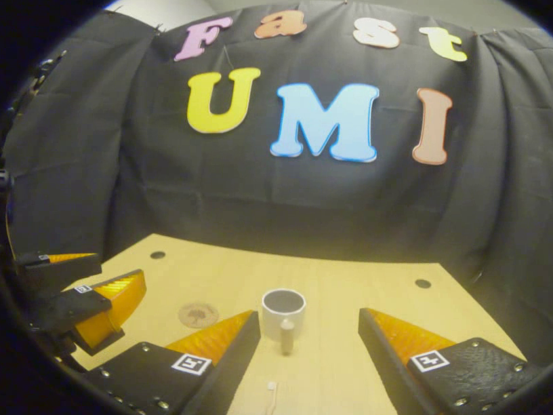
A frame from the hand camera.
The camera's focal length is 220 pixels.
Query: Need depth of pixel (304,100) from the camera.
a) 23.1 cm
b) 38.7 cm
c) 64.8 cm
d) 13.8 cm
Result: c
Query: Distance of pixel (140,152) from the lens?
a) 83.0 cm
b) 44.1 cm
c) 156.0 cm
Result: a
Query: What's the depth of pixel (427,148) in this frame?
a) 82.3 cm
b) 57.0 cm
Result: b
